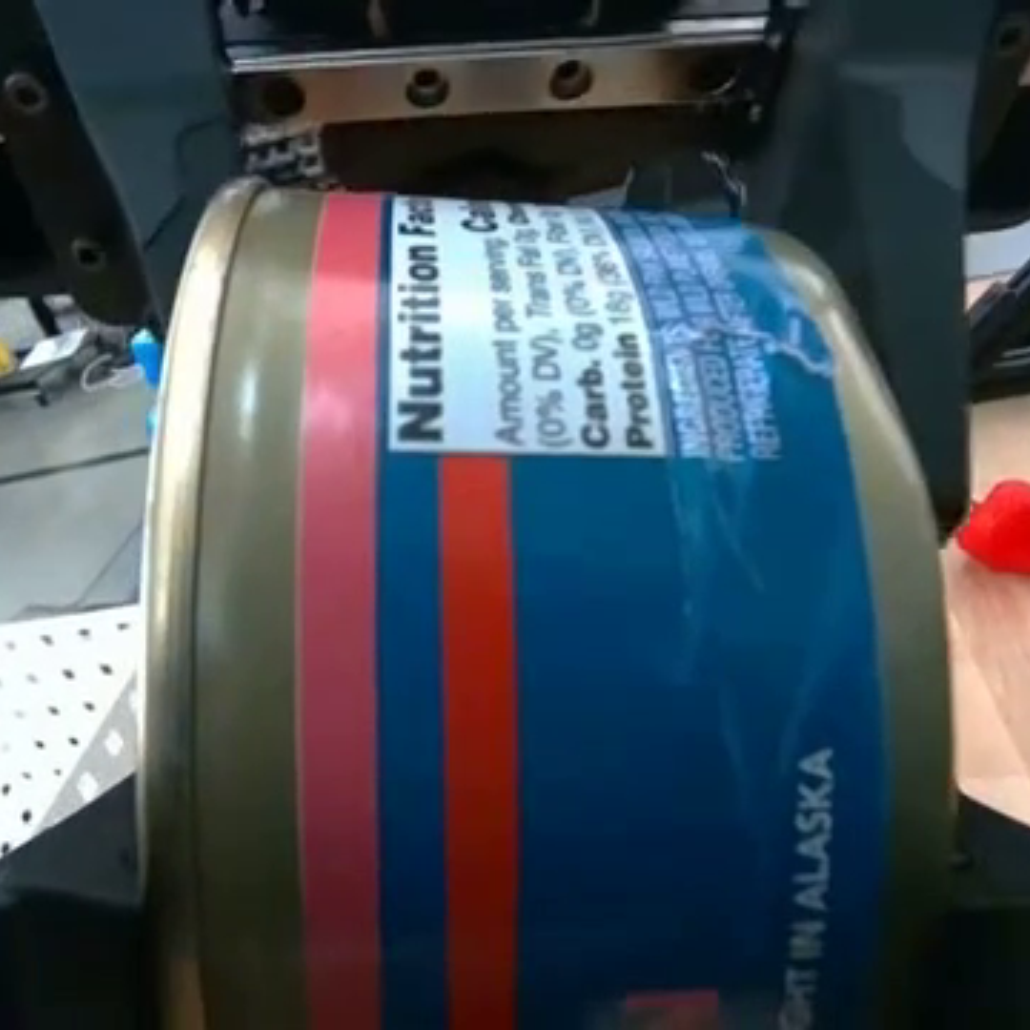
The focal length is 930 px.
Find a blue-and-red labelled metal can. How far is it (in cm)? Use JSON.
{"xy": [547, 690], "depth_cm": 4.9}
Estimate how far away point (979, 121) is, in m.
0.12
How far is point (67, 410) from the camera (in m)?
4.18
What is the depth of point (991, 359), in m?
0.53
